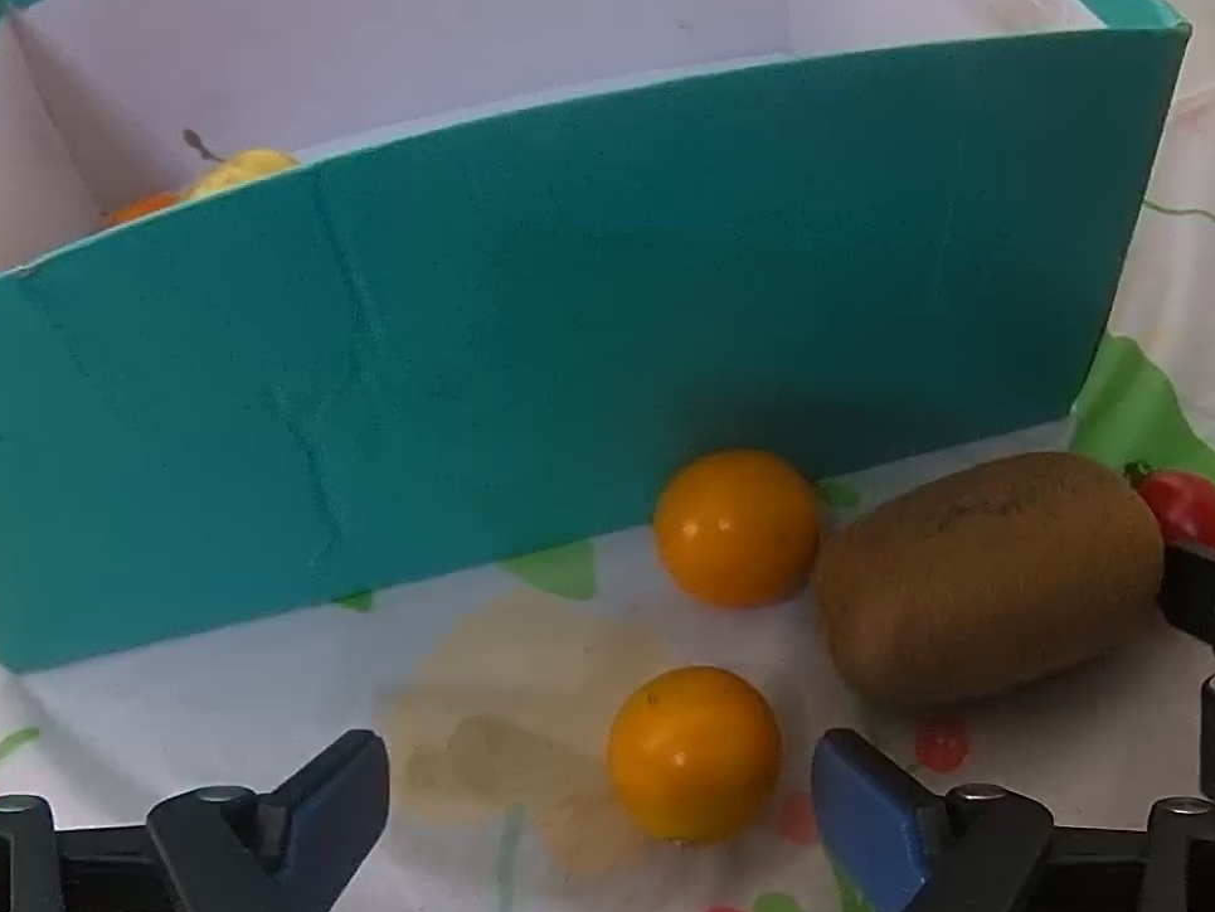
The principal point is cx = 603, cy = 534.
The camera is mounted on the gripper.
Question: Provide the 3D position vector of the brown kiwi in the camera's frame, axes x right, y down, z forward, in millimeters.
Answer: (78, 10, 161)

